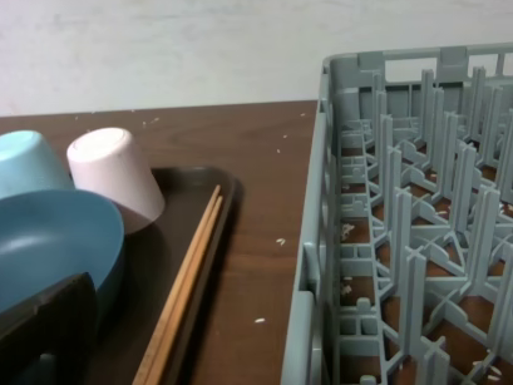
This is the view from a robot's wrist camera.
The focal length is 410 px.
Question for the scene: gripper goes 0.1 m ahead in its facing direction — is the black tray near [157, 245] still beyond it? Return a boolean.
True
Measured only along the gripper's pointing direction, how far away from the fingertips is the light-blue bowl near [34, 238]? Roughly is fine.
0.22 m.
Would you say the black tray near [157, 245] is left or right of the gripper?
Left.
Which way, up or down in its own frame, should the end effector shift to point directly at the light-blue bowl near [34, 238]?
Down.
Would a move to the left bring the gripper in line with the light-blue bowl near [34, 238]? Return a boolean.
True
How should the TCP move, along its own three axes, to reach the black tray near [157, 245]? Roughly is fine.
Left: 0.14 m, down: 0.15 m, forward: 0.22 m.
